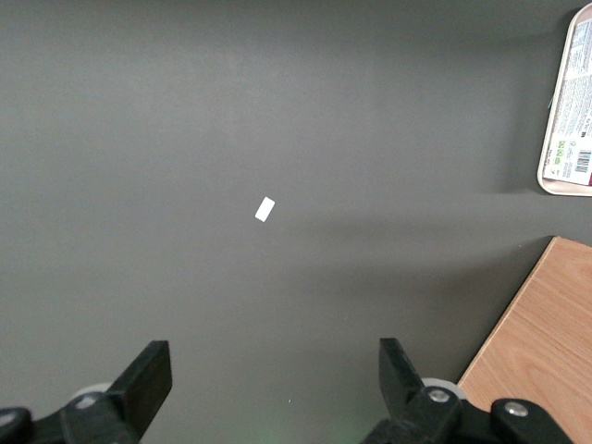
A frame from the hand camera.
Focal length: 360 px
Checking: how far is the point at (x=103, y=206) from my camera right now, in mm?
561 millimetres.

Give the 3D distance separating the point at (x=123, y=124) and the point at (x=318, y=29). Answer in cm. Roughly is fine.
31 centimetres.

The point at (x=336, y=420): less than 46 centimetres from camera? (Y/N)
N.

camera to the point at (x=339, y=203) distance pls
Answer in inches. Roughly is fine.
22 inches.

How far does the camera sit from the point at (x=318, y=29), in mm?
495 millimetres.

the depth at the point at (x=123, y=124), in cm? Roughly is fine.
53 centimetres.

